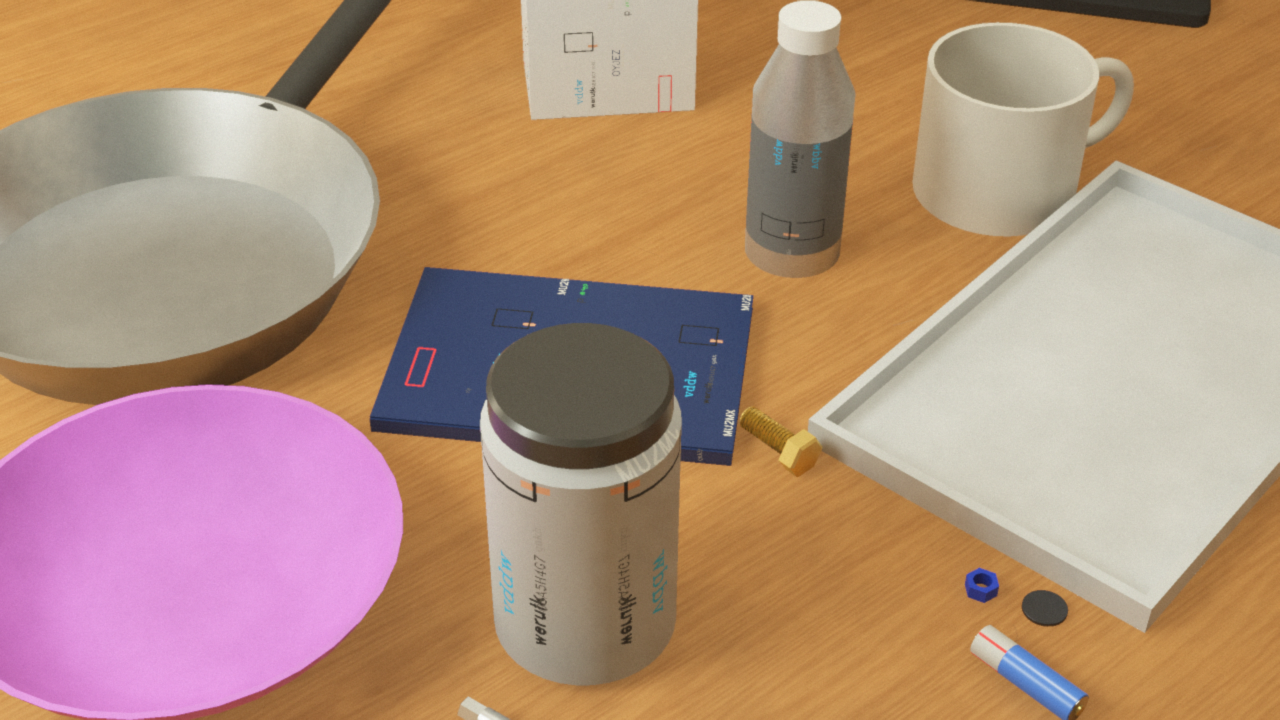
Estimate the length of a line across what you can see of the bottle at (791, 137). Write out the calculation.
Real size ≈ 5.0 cm
Opposite edges: (751, 134), (850, 143)
Apparent size = √((850 − 751)² + (143 − 134)²) = 99 px
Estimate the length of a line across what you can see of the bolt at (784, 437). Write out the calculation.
Real size ≈ 4.2 cm
Opposite edges: (751, 406), (813, 465)
Apparent size = √((813 − 751)² + (465 − 406)²) = 86 px
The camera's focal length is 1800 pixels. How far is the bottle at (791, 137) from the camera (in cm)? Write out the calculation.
Distance = focal length × real size ÷ apparent size = 1800 × 5.0 ÷ 99 = 90.9 cm
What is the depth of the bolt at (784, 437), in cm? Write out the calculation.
Distance = focal length × real size ÷ apparent size = 1800 × 4.2 ÷ 86 = 87.9 cm
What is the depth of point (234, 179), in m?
1.006
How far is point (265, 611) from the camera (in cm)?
76.3
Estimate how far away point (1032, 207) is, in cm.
96.6
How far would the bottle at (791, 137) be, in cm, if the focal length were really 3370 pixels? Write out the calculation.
Distance = focal length × real size ÷ apparent size = 3370 × 5.0 ÷ 99 = 170.2 cm
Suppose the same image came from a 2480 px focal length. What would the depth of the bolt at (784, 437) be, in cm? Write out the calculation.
Distance = focal length × real size ÷ apparent size = 2480 × 4.2 ÷ 86 = 121.1 cm
